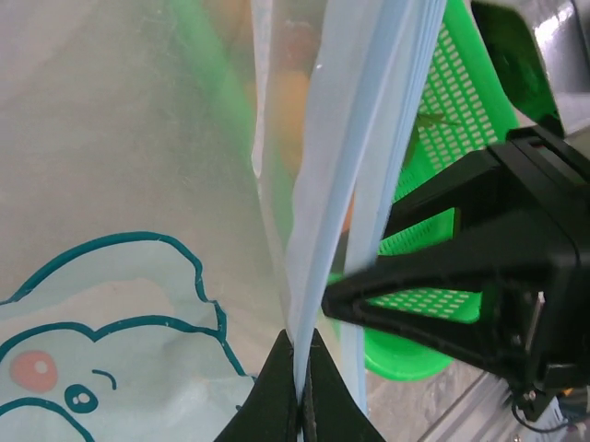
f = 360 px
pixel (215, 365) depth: 0.265 metres.
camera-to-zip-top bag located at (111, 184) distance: 0.254 metres.
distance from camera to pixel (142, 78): 0.278 metres.
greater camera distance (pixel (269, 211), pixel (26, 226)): Pixel (269, 211).
